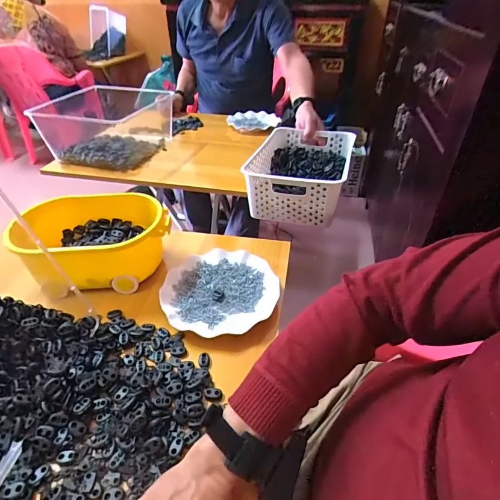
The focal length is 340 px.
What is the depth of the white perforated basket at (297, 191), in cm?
77.9
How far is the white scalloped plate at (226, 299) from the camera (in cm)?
54.7
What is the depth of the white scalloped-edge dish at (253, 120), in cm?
124.7
